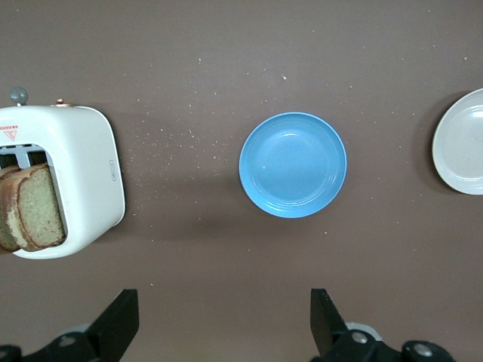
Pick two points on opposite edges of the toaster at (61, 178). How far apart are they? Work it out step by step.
Physical span ≈ 21.5 cm
Edge pixels: (50, 106), (73, 252)
Span in the image = √((73 − 50)² + (252 − 106)²) = 148 px
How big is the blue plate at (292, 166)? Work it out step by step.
Physical span ≈ 19.7 cm
Edge pixels: (239, 165), (346, 165)
Span in the image = 346 − 239 = 107 px
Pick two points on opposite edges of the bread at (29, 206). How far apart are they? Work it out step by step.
Physical span ≈ 10.3 cm
Edge pixels: (20, 171), (40, 248)
Span in the image = √((40 − 20)² + (248 − 171)²) = 80 px
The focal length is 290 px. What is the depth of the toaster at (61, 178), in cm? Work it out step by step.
Distance = focal length × physical span / span in the image = 290 × 21.5 / 148 = 42.1 cm
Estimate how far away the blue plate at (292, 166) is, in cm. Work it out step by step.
Distance = focal length × physical span / span in the image = 290 × 19.7 / 107 = 53.4 cm
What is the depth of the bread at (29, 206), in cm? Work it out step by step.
Distance = focal length × physical span / span in the image = 290 × 10.3 / 80 = 37.3 cm
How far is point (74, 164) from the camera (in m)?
0.414
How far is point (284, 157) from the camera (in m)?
0.550
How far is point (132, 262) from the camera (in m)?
0.608
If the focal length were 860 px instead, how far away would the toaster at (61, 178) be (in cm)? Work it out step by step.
Distance = focal length × physical span / span in the image = 860 × 21.5 / 148 = 124.9 cm
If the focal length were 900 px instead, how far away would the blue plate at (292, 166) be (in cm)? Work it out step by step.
Distance = focal length × physical span / span in the image = 900 × 19.7 / 107 = 165.7 cm
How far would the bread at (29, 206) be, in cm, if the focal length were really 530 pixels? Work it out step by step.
Distance = focal length × physical span / span in the image = 530 × 10.3 / 80 = 68.2 cm
